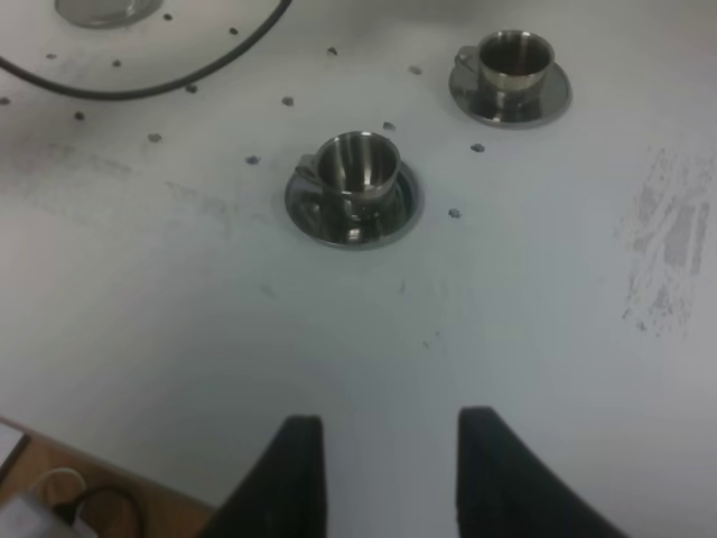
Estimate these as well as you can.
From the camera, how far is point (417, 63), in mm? 576 mm or so.
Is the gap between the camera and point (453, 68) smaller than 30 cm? Nope.
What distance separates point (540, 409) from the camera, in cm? 37.9 cm from the camera.
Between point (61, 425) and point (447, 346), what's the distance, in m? 0.226 m or so.
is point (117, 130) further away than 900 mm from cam Nope.
